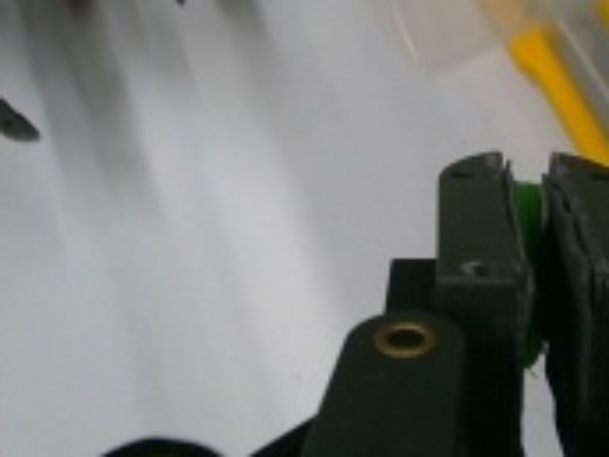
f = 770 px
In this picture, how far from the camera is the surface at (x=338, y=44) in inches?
15.7 inches
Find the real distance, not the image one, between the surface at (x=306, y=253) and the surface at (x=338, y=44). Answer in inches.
4.5 inches
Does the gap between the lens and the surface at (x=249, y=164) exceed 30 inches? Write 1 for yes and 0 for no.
0
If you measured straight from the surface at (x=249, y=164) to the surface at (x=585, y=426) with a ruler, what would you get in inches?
12.6 inches
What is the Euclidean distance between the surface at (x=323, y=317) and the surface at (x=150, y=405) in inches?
3.3 inches
